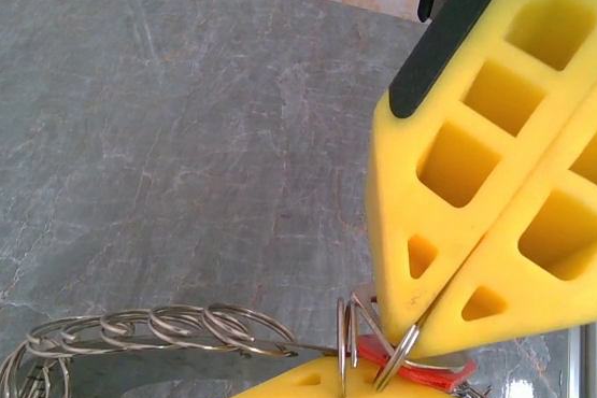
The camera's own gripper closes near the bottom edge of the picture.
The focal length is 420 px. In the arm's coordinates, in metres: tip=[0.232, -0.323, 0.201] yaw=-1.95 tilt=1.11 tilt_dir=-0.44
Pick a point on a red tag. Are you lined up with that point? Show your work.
Red tag: pixel (412, 374)
Where the gripper would land if lowered vertically: (342, 379)
Gap right in the picture ≈ 0.012 m
Gap up in the picture ≈ -0.004 m
Picture right, in the arm's axes = (cos(yaw), sin(yaw)) = (cos(-1.95), sin(-1.95)) = (-0.370, -0.929)
Picture up, in the arm's axes = (-sin(yaw), cos(yaw)) = (0.929, -0.370)
Move = gap right × picture right + gap up × picture up = 0.012 × (-0.370, -0.929) + (-0.004) × (0.929, -0.370) = (-0.008, -0.010) m
Goal = tip + move = (0.232, -0.323) + (-0.008, -0.010) = (0.224, -0.333) m
Distance to move = √((-0.008)² + (-0.010)²) = 0.013 m
Lined up (within 0.02 m)? 0.013 < 0.02, so yes
